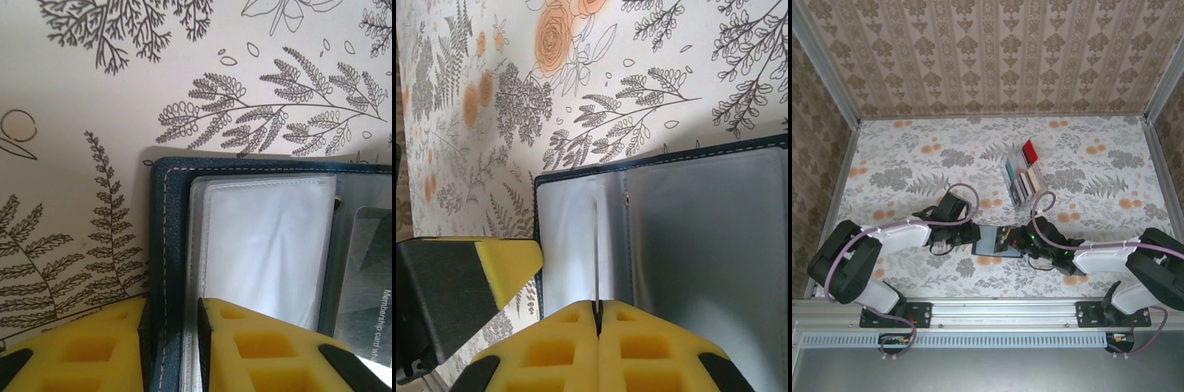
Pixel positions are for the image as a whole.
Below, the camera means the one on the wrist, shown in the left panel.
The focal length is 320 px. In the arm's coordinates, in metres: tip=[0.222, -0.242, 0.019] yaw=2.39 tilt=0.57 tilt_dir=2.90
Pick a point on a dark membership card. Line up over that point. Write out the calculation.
Dark membership card: pixel (386, 286)
Going straight down, the gripper lands at: (174, 313)
Offset right in the picture ≈ 0.073 m
Offset up in the picture ≈ -0.002 m
Picture right, in the arm's axes = (cos(yaw), sin(yaw)) = (cos(2.39), sin(2.39)) = (-0.731, 0.683)
Picture up, in the arm's axes = (-sin(yaw), cos(yaw)) = (-0.683, -0.731)
Move = offset right · picture right + offset up · picture up = 0.073 · (-0.731, 0.683) + (-0.002) · (-0.683, -0.731) = (-0.052, 0.051) m
Target = tip + move = (0.222, -0.242) + (-0.052, 0.051) = (0.170, -0.191) m
Distance to move = √((-0.052)² + 0.051²) = 0.073 m
Lined up before moving (within 0.02 m)? 0.073 ≥ 0.02, so no
